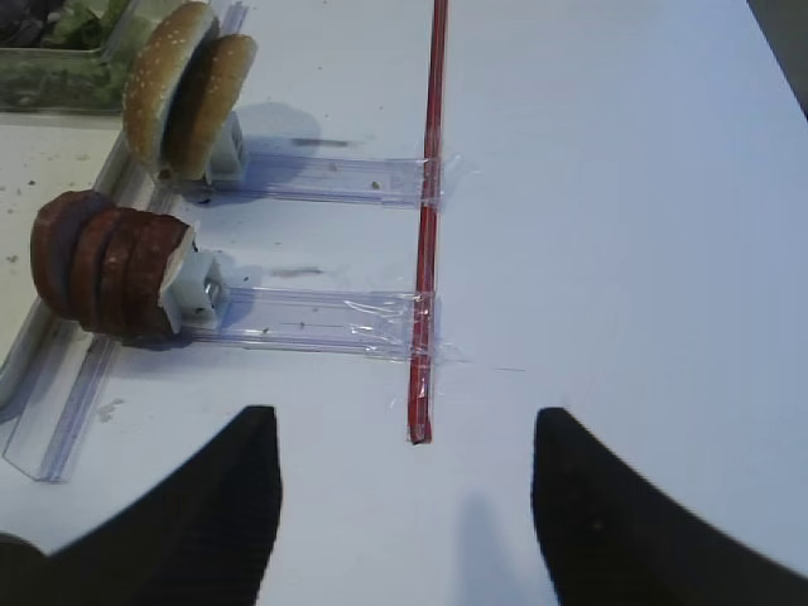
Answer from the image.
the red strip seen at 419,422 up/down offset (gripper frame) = 10 cm down
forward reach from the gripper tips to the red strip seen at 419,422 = 16 cm
